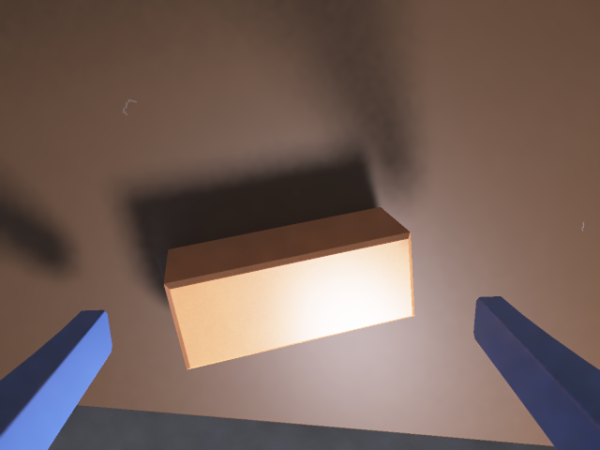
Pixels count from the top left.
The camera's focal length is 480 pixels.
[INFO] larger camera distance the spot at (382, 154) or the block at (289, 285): The spot at (382, 154)
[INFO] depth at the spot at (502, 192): 175 mm
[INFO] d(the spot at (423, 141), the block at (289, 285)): 68 mm
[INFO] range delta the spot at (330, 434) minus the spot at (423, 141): 294 mm
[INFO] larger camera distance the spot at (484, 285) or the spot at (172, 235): The spot at (484, 285)
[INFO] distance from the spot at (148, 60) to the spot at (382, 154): 79 mm
